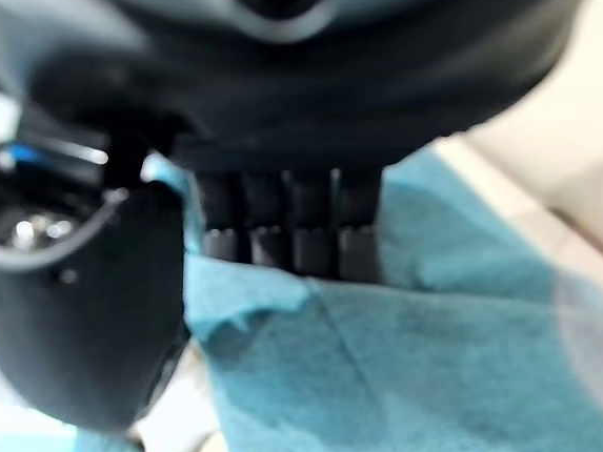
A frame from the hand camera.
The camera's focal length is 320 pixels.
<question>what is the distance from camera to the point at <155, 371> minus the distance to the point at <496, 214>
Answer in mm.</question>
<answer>about -70 mm</answer>
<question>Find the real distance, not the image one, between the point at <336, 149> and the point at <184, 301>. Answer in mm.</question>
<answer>about 53 mm</answer>
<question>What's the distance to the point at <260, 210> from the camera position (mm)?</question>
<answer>about 110 mm</answer>
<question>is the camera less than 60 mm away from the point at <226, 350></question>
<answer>no</answer>
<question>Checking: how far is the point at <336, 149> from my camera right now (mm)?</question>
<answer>about 74 mm</answer>
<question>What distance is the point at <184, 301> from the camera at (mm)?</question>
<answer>about 80 mm</answer>
